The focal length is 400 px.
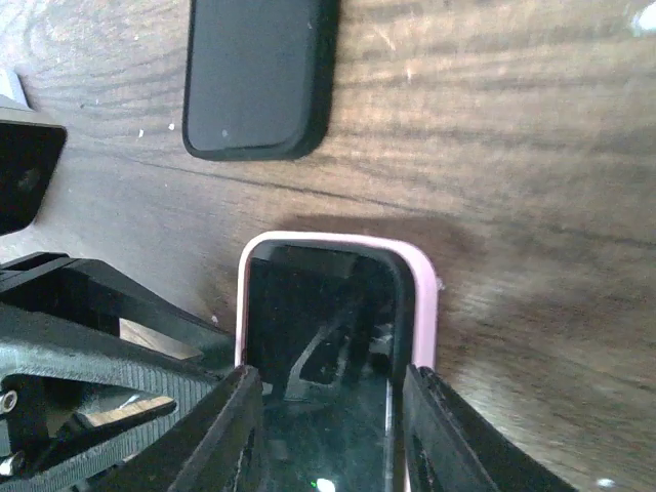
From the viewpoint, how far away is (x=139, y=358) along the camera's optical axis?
13.0 cm

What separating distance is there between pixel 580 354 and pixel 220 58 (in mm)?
159

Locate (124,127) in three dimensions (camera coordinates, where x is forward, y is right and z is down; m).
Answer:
(0.240, -0.122, -0.072)

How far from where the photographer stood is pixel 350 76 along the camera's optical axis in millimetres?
135

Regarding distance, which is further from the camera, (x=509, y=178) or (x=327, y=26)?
(x=327, y=26)

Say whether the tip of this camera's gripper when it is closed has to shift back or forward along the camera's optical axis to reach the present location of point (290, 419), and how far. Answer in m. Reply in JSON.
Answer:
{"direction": "forward", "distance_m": 0.027}

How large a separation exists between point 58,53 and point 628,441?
404mm

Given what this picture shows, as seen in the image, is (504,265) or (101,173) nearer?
(504,265)

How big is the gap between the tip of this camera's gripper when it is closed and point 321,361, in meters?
0.02

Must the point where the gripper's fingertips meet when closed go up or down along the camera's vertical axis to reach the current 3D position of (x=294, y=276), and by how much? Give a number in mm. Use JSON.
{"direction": "up", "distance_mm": 25}

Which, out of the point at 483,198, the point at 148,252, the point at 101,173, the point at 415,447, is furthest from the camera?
the point at 101,173

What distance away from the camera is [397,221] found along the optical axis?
0.12 metres

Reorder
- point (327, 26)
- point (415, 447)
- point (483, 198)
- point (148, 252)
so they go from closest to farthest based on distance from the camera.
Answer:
point (415, 447) < point (483, 198) < point (327, 26) < point (148, 252)

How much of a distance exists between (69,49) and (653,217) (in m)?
0.37

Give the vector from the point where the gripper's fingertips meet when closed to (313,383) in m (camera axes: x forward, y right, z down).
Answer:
(0.022, -0.005, 0.006)

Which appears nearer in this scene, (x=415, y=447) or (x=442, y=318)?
(x=415, y=447)

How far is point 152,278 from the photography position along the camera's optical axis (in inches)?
8.63

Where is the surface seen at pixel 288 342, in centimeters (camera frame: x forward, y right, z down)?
(12.4, -1.2, 3.0)

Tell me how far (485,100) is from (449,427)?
84 millimetres

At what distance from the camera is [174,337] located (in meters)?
0.17

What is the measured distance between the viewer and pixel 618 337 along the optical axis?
0.09 metres

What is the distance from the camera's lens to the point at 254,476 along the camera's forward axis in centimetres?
8.9

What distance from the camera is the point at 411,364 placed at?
3.67 inches

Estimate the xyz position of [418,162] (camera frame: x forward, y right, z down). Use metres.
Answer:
(0.120, 0.028, -0.025)

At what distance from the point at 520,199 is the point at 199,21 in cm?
15.1

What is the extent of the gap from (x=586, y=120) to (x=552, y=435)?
7.6cm

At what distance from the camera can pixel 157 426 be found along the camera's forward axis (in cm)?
13.4
